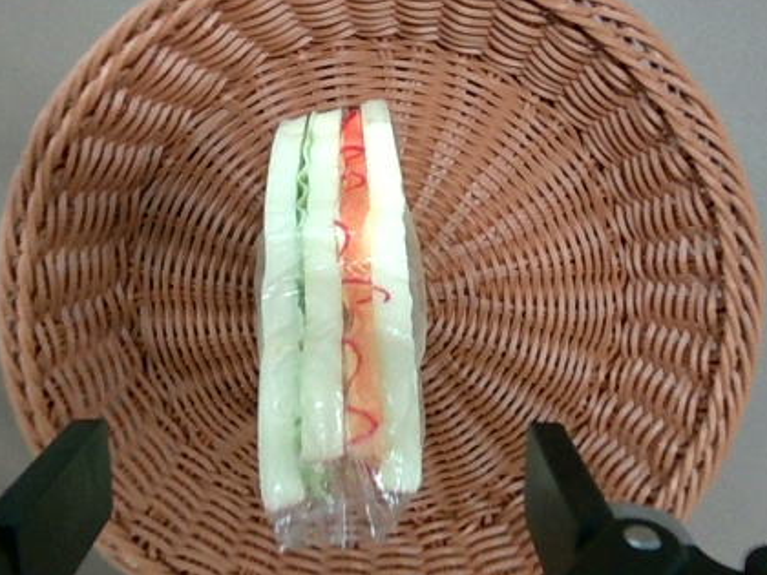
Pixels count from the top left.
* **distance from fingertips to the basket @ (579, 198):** 18.1 centimetres.
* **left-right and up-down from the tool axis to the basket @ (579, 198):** Right 10.0 centimetres and up 3.2 centimetres.
